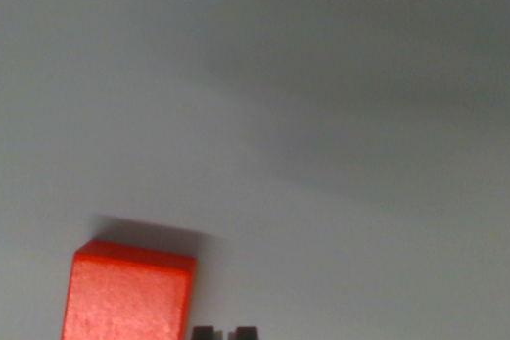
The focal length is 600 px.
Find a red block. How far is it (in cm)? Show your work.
Position in the image: (128, 295)
Opposite edges: (67, 301), (184, 321)
Size in pixels = sqrt((184 - 67)^2 + (321 - 301)^2) = 119 px
Physical size: about 4.5 cm
Depth = focal length * physical size / size in pixels = 600 * 4.5 / 119 = 22.7 cm
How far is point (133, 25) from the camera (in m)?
0.237
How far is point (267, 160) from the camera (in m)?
0.238
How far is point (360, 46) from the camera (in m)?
0.233
